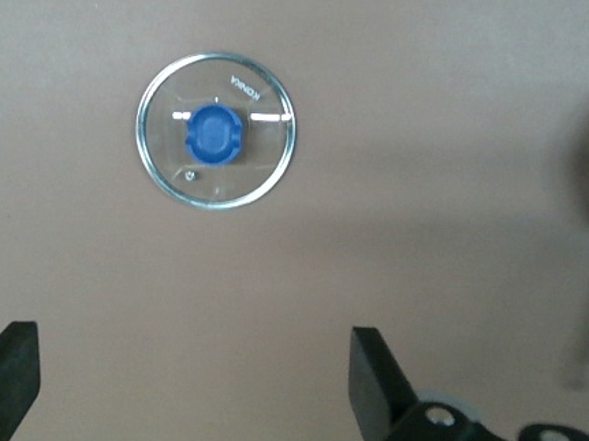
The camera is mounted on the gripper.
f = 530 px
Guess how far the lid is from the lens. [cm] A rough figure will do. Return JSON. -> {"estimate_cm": 58}
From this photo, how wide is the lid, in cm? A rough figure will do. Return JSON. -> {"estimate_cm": 18}
